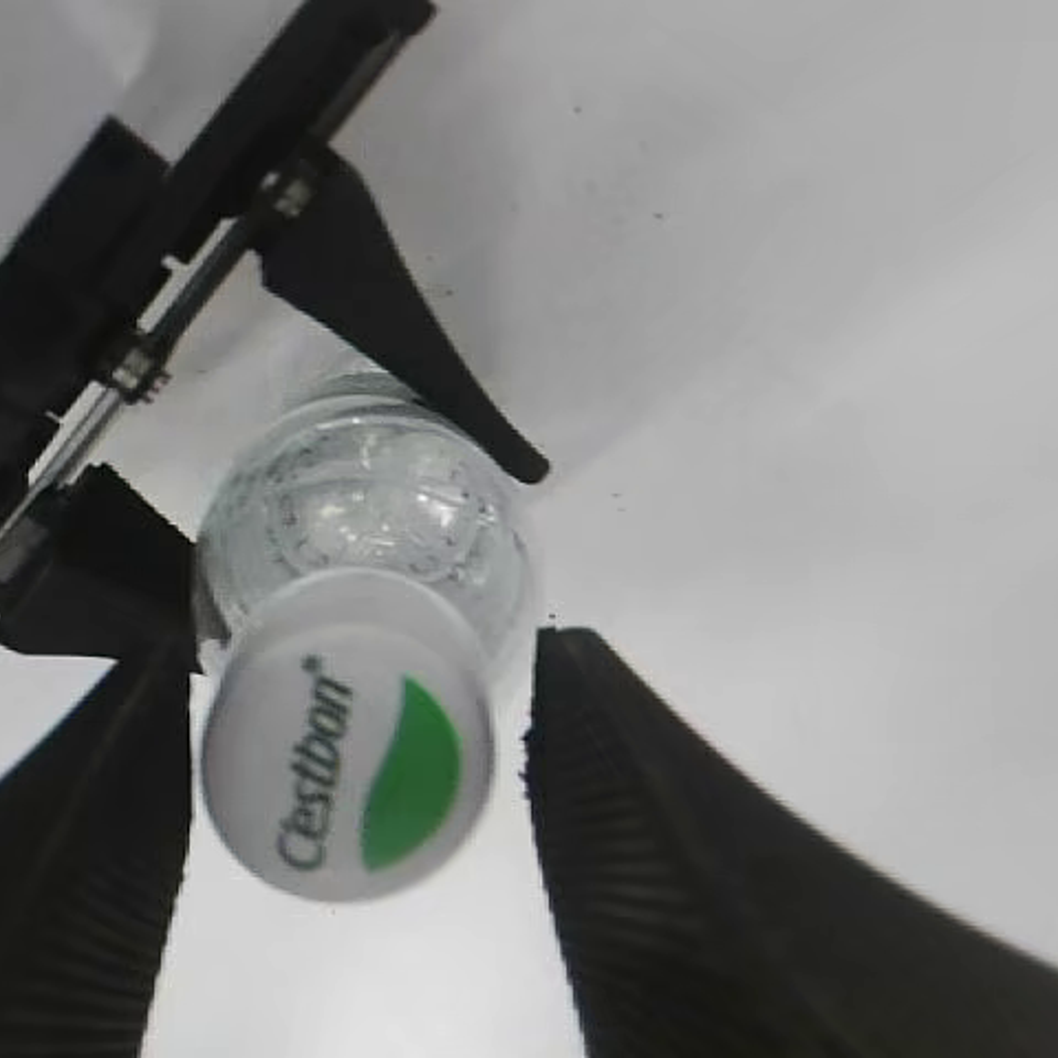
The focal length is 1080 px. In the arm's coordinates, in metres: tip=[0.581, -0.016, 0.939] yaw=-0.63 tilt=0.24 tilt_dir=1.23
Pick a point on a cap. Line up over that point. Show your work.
Cap: at (347, 763)
Going straight down, the gripper lands at: (365, 715)
Error right in the image ≈ -0.001 m
Error up in the image ≈ 0.002 m
Image right, in the arm's axes = (cos(yaw), sin(yaw)) = (cos(-0.63), sin(-0.63)) = (0.808, -0.589)
Image up, in the arm's axes = (-sin(yaw), cos(yaw)) = (0.589, 0.808)
Move = error right * image right + error up * image up = -0.001 * (0.808, -0.589) + 0.002 * (0.589, 0.808) = (0.000, 0.002) m
Goal = tip + move = (0.581, -0.016) + (0.000, 0.002) = (0.581, -0.014) m
Distance to move = sqrt(0.000^2 + 0.002^2) = 0.002 m
Lined up before moving (within 0.02 m)? 0.002 < 0.02, so yes
